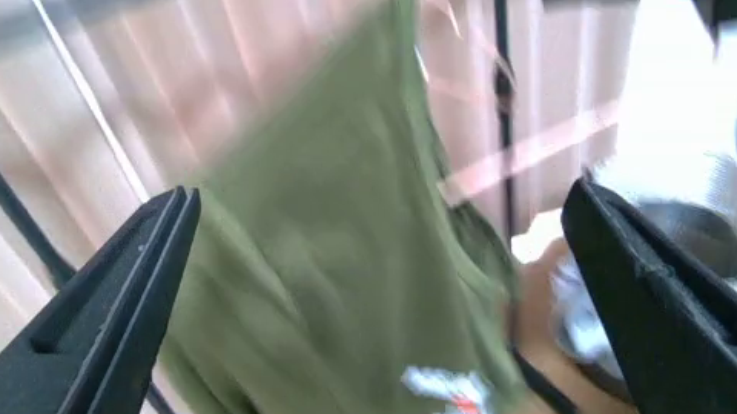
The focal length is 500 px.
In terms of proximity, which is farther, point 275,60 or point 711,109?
point 711,109

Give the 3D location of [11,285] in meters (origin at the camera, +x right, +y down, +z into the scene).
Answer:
(-0.605, 0.134, 0.795)

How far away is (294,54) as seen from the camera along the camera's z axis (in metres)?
0.890

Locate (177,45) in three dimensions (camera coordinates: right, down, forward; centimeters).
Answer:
(-30.5, -25.7, 77.6)

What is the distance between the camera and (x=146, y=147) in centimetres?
82.1

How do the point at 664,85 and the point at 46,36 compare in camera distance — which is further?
the point at 664,85

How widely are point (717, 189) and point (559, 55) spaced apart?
47.6cm

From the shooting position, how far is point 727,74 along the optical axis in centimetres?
129.5

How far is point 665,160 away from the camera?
3.903ft

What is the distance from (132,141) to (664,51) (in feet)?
4.444

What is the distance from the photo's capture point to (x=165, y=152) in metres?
0.845

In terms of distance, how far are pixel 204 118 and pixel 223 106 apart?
3.9 cm

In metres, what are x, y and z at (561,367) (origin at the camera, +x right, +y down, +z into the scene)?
(0.489, 0.410, 1.273)

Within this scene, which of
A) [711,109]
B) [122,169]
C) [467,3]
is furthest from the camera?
[711,109]

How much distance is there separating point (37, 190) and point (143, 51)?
0.276 meters

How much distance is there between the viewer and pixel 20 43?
2.169 ft

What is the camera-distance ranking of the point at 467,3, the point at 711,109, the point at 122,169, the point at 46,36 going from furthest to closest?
the point at 711,109
the point at 467,3
the point at 122,169
the point at 46,36

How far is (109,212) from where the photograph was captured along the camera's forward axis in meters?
0.837

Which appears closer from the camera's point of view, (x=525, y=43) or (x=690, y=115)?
(x=525, y=43)

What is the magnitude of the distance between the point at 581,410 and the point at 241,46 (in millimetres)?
1098

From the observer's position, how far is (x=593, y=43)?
1317 mm

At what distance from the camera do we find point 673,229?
124.7 cm

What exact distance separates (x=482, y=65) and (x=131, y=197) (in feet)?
2.594
